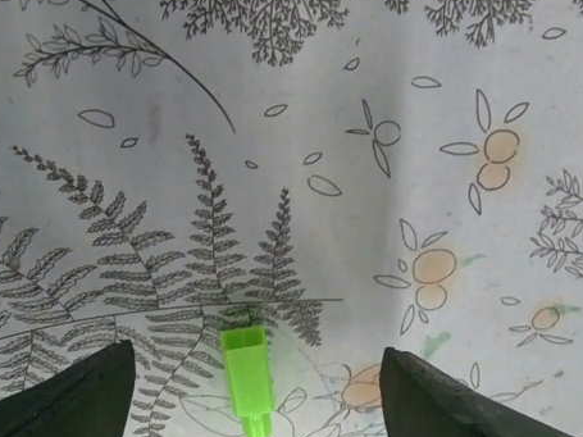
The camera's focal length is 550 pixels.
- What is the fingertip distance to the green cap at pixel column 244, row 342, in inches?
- 0.3 inches
